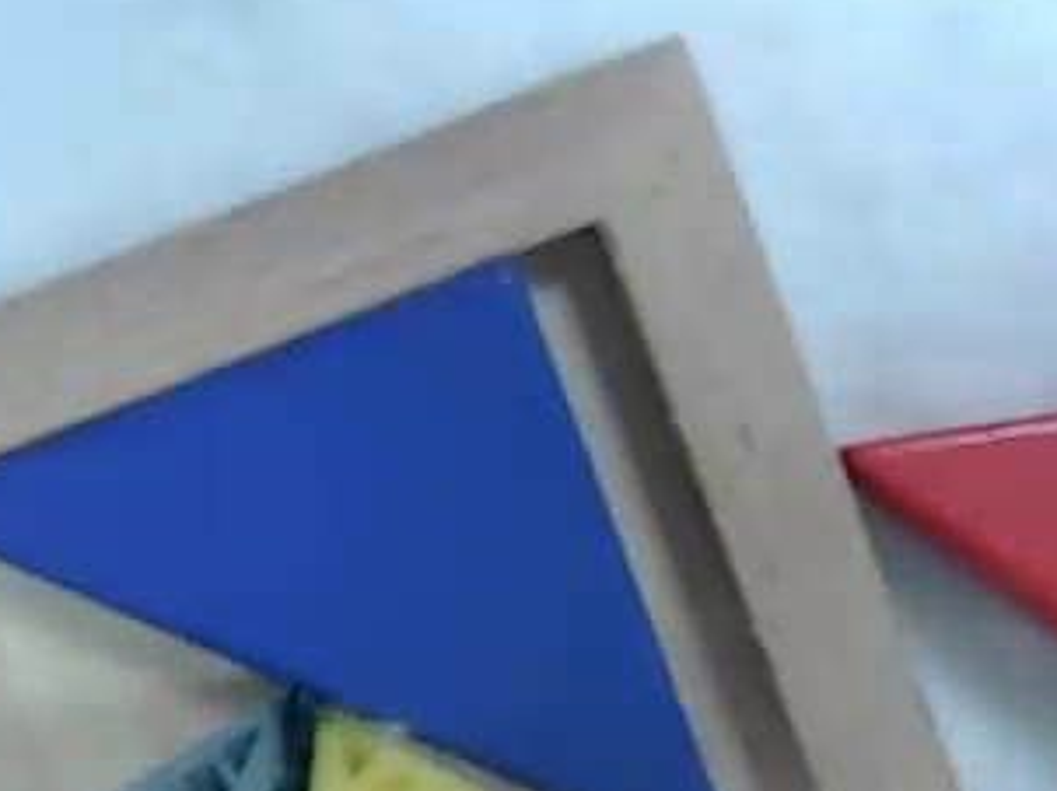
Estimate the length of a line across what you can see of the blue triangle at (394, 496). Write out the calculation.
Real size ≈ 3.4 cm
Edges: (312, 686), (493, 269)
Apparent size = √((493 − 312)² + (686 − 269)²) = 455 px
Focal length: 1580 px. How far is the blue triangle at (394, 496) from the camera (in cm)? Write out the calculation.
Depth = focal length × real size / apparent size = 1580 × 3.4 / 455 = 11.8 cm
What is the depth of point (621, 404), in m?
0.12
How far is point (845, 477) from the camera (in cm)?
11.4
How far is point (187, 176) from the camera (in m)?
0.12
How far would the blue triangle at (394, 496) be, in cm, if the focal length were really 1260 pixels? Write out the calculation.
Depth = focal length × real size / apparent size = 1260 × 3.4 / 455 = 9.4 cm
